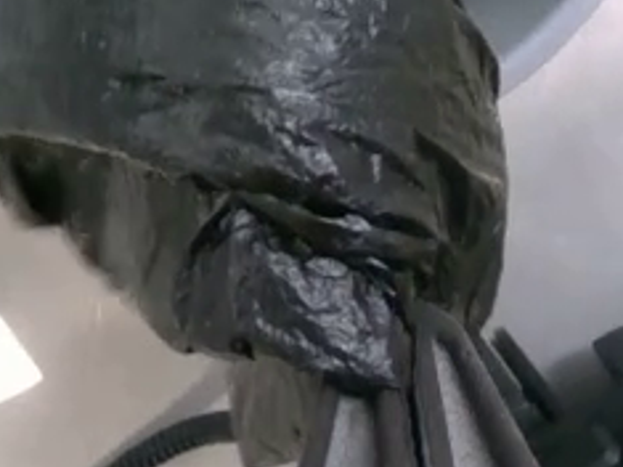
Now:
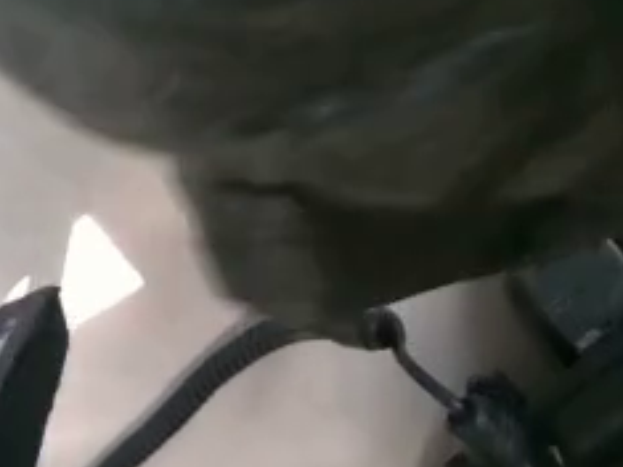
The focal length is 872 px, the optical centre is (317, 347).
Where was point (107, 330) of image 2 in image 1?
[23, 421]
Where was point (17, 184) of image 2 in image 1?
out of view
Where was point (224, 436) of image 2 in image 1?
out of view
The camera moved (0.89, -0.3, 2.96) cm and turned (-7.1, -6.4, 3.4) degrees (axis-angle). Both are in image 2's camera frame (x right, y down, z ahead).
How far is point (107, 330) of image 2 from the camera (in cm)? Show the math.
In image 1: (23, 421)
Lens distortion: small
Without the rotation = (23, 421) rotated by (7.1, 6.4, -3.4) degrees = (130, 326)
Disparity in x = 130 - 107 = 23 px
Pixels from centre = 130 - 317 = -187 px
Depth = (focal length × move right - pixels from centre × move ahead) / disparity = (872 × 0.89 - (-187) × 2.96) / 23 = (776.08 - (-553.52)) / 23 = 1329.6 / 23 = 57.8 cm
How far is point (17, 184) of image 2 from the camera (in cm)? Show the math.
In image 1: out of view, so can't triangulate
Depth by eye ≈ 52.9 cm
